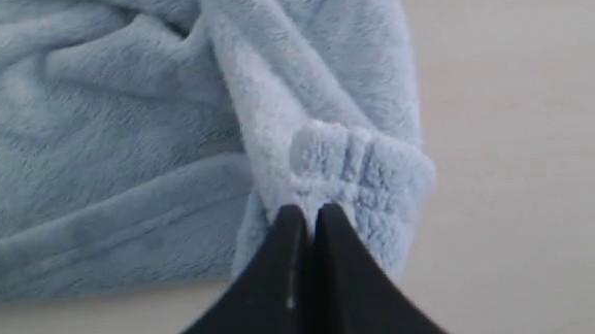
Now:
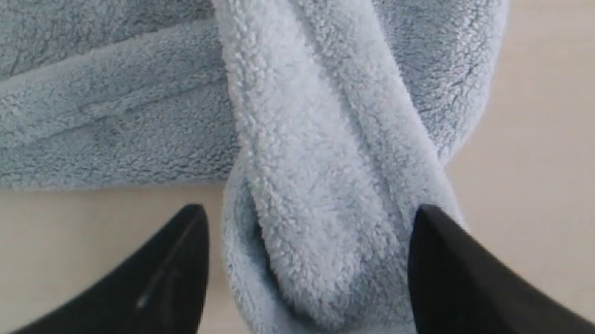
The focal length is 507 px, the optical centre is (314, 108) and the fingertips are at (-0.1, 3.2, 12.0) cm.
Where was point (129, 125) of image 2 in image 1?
[171, 233]
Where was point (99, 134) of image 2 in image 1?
[149, 242]
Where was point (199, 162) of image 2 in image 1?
[224, 255]
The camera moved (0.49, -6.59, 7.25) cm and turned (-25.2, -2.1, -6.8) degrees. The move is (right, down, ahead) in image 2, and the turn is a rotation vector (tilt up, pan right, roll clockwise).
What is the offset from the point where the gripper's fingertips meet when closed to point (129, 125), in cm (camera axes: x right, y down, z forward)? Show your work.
Match in image 1: (171, 233)
Lens distortion: small
Corrected for the turn = (171, 233) rotated by (25.2, 2.1, 6.8) degrees = (191, -10)
Disparity in y = -10 - 125 = -135 px
Pixels from centre = -10 - 108 = -118 px
Depth = (focal length * move down - pixels from centre * move ahead) / disparity = (507 * (-6.59) - (-118) * 7.25) / (-135) = (-3341.13 - (-855.5)) / (-135) = -2485.63 / (-135) = 18.4 cm
Right of the camera = (x - centre x) * depth / focal length = (129 - 314) * 18.4 / 507 = -6.7 cm
Down from the camera = (y - centre y) * depth / focal length = (125 - 108) * 18.4 / 507 = 0.6 cm
Offset = (right, down, depth) - fingertips = (-6.7, 0.6, 18.4) - (-0.1, 3.2, 12.0) = (-6.6, -2.6, 6.4) cm
Would the fingertips close on that exact spot? no
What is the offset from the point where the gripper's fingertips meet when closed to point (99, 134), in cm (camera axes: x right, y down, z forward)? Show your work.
Match in image 1: (149, 242)
Lens distortion: small
Corrected for the turn = (149, 242) rotated by (25.2, 2.1, 6.8) degrees = (170, -4)
Disparity in y = -4 - 134 = -138 px
Pixels from centre = -4 - 108 = -112 px
Depth = (focal length * move down - pixels from centre * move ahead) / disparity = (507 * (-6.59) - (-112) * 7.25) / (-138) = (-3341.13 - (-812)) / (-138) = -2529.13 / (-138) = 18.3 cm
Right of the camera = (x - centre x) * depth / focal length = (99 - 314) * 18.3 / 507 = -7.8 cm
Down from the camera = (y - centre y) * depth / focal length = (134 - 108) * 18.3 / 507 = 0.9 cm
Offset = (right, down, depth) - fingertips = (-7.8, 0.9, 18.3) - (-0.1, 3.2, 12.0) = (-7.7, -2.3, 6.3) cm
Would the fingertips close on that exact spot? no
